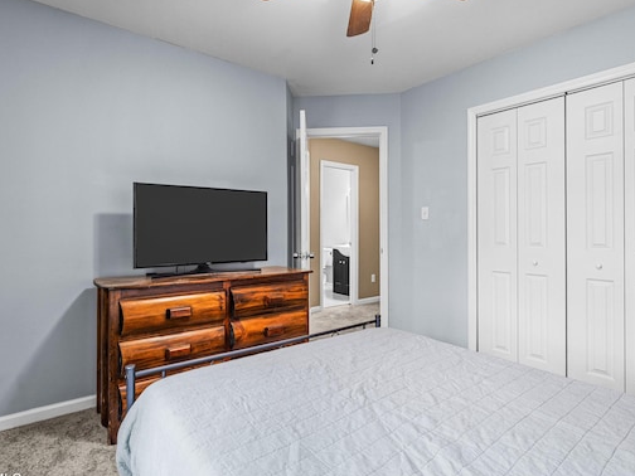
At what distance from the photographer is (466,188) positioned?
334cm

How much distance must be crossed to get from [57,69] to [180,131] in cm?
81

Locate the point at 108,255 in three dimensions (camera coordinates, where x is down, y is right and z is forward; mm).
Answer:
(111, -1370, 2538)

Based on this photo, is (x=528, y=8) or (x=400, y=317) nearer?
(x=528, y=8)

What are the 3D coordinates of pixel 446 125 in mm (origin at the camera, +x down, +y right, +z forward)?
(-1010, 1156, 3497)

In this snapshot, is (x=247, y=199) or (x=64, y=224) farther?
(x=247, y=199)

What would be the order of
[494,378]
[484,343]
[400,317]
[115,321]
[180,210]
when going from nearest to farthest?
[494,378] → [115,321] → [180,210] → [484,343] → [400,317]

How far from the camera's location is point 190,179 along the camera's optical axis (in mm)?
2899

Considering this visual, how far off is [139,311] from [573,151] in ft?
9.80

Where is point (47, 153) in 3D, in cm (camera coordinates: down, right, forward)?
(-52, -164, 233)

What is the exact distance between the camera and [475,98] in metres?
3.27

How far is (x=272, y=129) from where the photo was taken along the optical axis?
3.37m

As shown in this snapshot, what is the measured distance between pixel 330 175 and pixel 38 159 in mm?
5118

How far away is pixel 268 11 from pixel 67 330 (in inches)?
92.3

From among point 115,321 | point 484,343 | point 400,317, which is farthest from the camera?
point 400,317

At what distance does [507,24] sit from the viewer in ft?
8.57

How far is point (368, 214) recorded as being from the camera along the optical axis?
5979 millimetres

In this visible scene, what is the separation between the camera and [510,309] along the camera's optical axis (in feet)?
10.2

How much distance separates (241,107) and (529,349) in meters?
2.95

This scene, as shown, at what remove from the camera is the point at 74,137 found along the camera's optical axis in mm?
2422

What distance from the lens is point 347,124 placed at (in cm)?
389

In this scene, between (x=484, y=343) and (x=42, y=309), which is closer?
(x=42, y=309)

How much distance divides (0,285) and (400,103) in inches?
139
